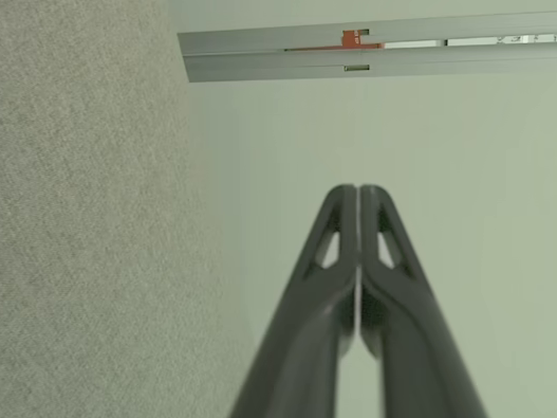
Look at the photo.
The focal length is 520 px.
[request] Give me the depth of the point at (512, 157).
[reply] Roughly 72.9 centimetres.
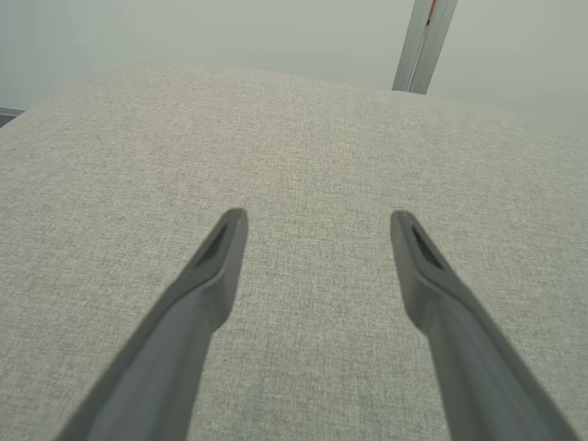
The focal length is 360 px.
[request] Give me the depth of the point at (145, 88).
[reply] Roughly 36.8 centimetres.
